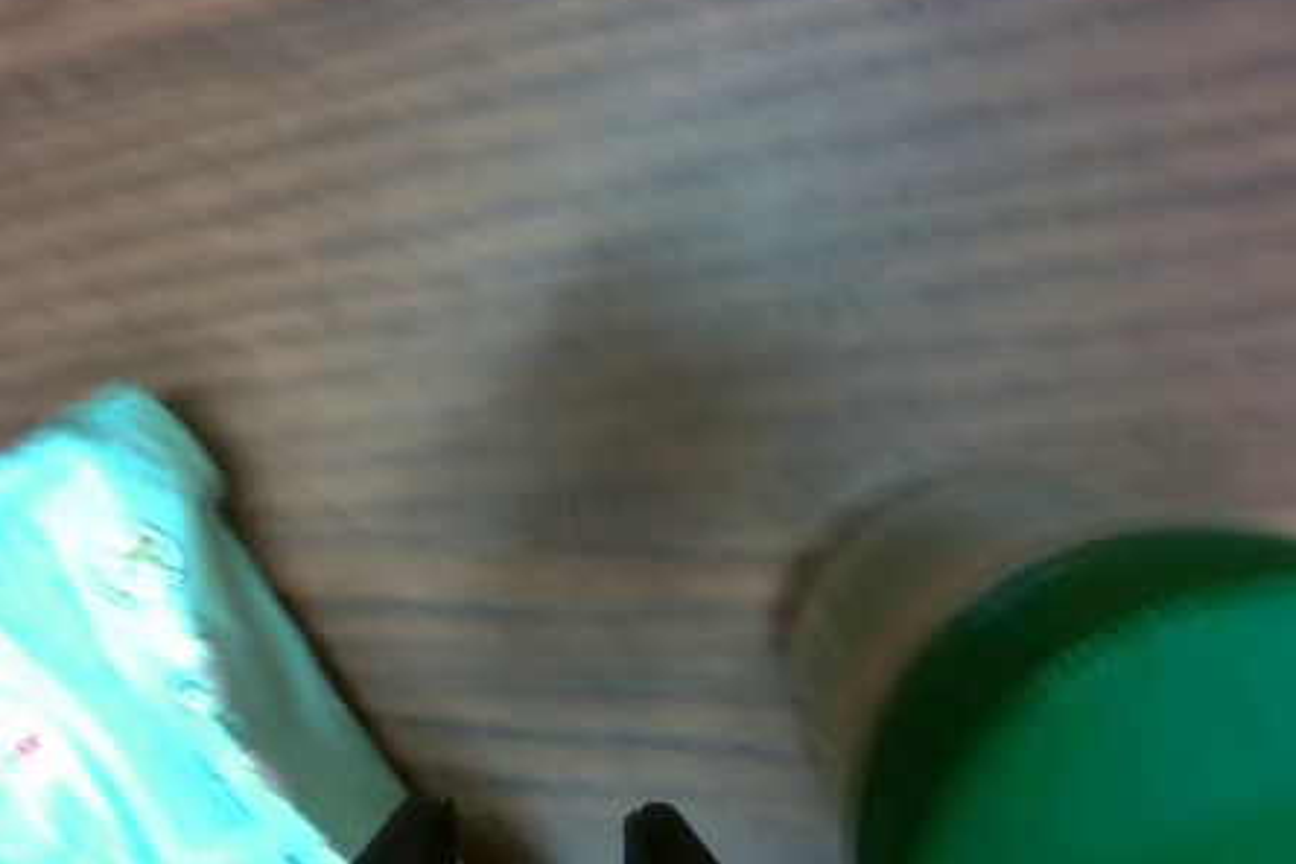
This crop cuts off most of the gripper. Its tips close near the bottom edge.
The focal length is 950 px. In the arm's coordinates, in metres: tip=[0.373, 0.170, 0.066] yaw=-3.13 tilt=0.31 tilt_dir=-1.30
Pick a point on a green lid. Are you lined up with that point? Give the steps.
Green lid: pixel (1177, 795)
Where the gripper would land: (586, 643)
Error right in the picture ≈ 0.052 m
Error up in the picture ≈ 0.013 m (measured parallel to the ground, though from here the point appears below the landing spot)
Picture right, in the arm's axes = (cos(yaw), sin(yaw)) = (cos(-3.13), sin(-3.13)) = (-1.000, -0.012)
Picture up, in the arm's axes = (-sin(yaw), cos(yaw)) = (0.012, -1.000)
Move = error right × picture right + error up × picture up = 0.052 × (-1.000, -0.012) + 0.013 × (0.012, -1.000) = (-0.052, -0.014) m
Target = tip + move = (0.373, 0.170) + (-0.052, -0.014) = (0.321, 0.156) m
Length of the move = √((-0.052)² + (-0.014)²) = 0.054 m
Lined up (within 0.02 m)? 0.054 ≥ 0.02, so no
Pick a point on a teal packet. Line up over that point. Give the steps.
Teal packet: pixel (54, 631)
Where the gripper would land: (586, 643)
Error right in the picture ≈ -0.085 m
Error up in the picture ≈ 0.006 m
Picture right, in the arm's axes = (cos(yaw), sin(yaw)) = (cos(-3.13), sin(-3.13)) = (-1.000, -0.012)
Picture up, in the arm's axes = (-sin(yaw), cos(yaw)) = (0.012, -1.000)
Move = error right × picture right + error up × picture up = -0.085 × (-1.000, -0.012) + 0.006 × (0.012, -1.000) = (0.085, -0.005) m
Target = tip + move = (0.373, 0.170) + (0.085, -0.005) = (0.458, 0.165) m
Length of the move = √(0.085² + (-0.005)²) = 0.085 m
Already lined up (within 0.02 m)? 0.085 ≥ 0.02, so no
